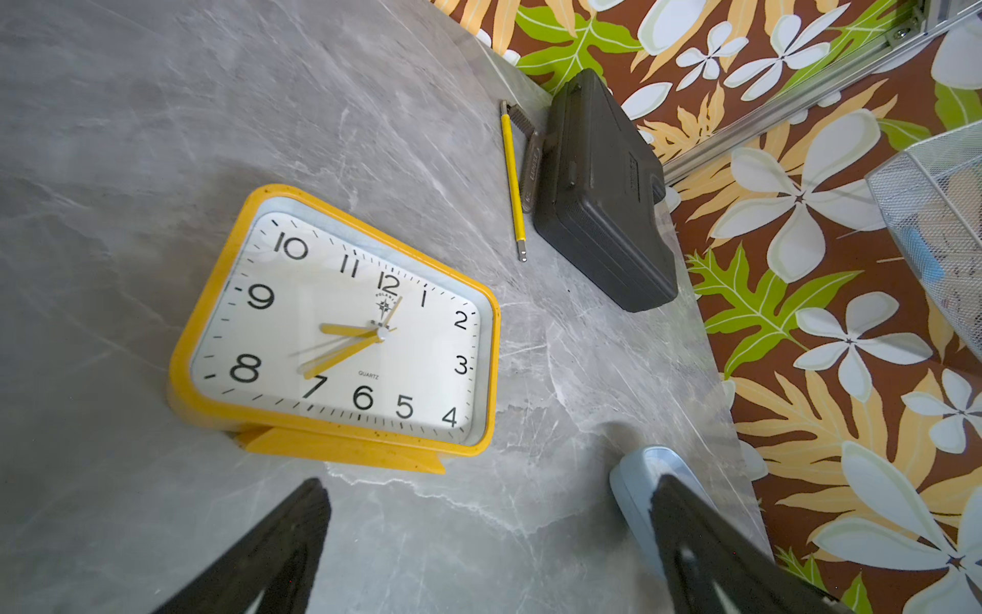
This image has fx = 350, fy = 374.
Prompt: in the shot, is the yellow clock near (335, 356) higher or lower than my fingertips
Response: higher

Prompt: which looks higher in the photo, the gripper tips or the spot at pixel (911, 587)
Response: the gripper tips

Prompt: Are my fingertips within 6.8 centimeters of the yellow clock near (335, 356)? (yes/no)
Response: no

